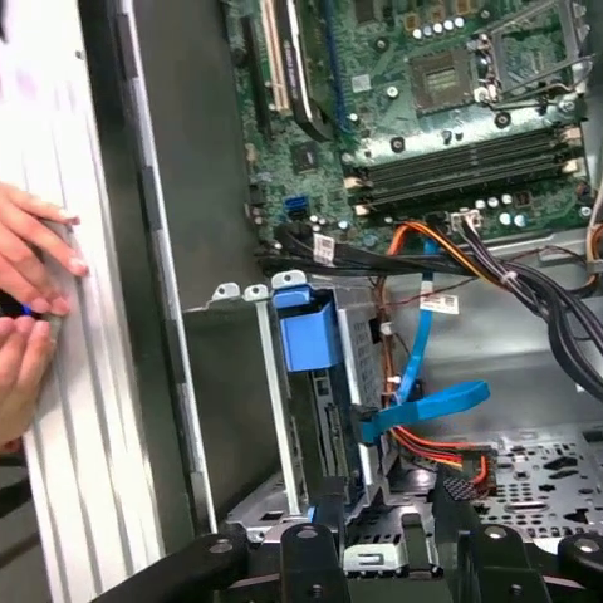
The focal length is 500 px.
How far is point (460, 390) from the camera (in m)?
0.214
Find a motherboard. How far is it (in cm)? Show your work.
Position in the image: (390, 112)
Opposite edges: (243, 125), (579, 125)
Apparent size = 579 − 243 = 336 px
True size ≈ 25.0 cm
Depth = focal length × true size ÷ apparent size = 500 × 25.0 ÷ 336 = 37.2 cm
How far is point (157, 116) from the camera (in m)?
0.271
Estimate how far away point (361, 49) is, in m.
0.372
